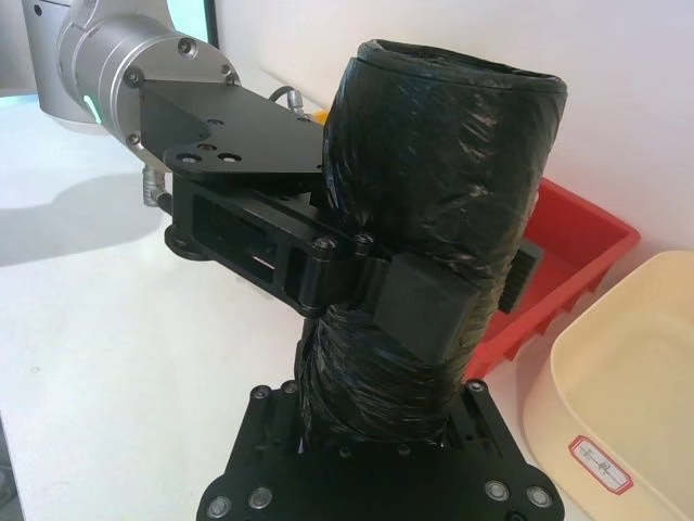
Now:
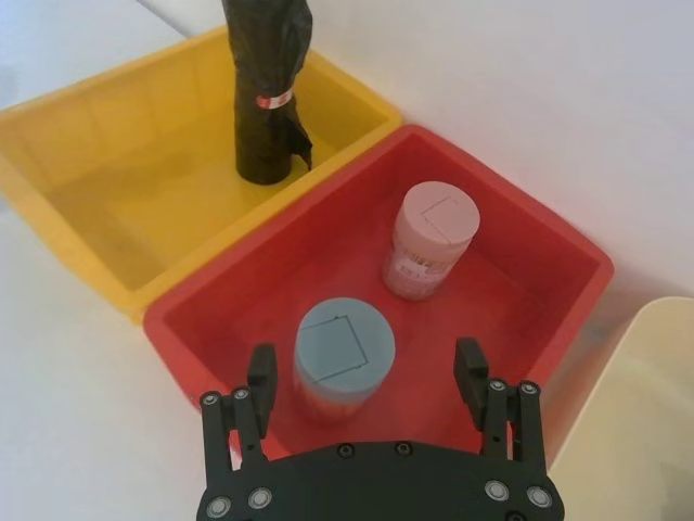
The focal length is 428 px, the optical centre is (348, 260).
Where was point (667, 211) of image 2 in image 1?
[674, 190]
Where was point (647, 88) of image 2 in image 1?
[646, 109]
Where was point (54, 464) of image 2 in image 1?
[259, 313]
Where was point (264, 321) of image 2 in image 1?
hidden
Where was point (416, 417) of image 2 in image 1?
[496, 329]
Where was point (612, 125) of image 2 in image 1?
[628, 136]
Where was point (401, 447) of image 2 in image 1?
on the gripper
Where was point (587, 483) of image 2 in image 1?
[631, 389]
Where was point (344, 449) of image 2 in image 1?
on the gripper
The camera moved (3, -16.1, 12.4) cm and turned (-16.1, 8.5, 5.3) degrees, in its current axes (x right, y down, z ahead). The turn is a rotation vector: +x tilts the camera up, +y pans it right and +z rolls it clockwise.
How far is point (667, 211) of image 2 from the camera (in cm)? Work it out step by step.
Same point in image 1: (674, 190)
Lens distortion: small
With the camera's turn undone = (674, 190) rotated by (16.1, -8.5, -5.3) degrees = (595, 43)
Parallax in y = 43 - 211 = -168 px
Pixels from centre = 43 - 260 = -217 px
Depth = (focal length · move down - pixels from centre · move ahead) / parallax = (428 · (-16.1) - (-217) · 12.4) / (-168) = (-6890.8 - (-2690.8)) / (-168) = -4200 / (-168) = 25.0 cm
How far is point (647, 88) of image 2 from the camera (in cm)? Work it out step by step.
Same point in image 1: (646, 109)
Lens distortion: small
With the camera's turn undone = (646, 109) rotated by (16.1, -8.5, -5.3) degrees = (576, -51)
Parallax in y = -51 - 88 = -139 px
Pixels from centre = -51 - 260 = -311 px
Depth = (focal length · move down - pixels from centre · move ahead) / parallax = (428 · (-16.1) - (-311) · 12.4) / (-139) = (-6890.8 - (-3856.4)) / (-139) = -3034.4 / (-139) = 21.8 cm
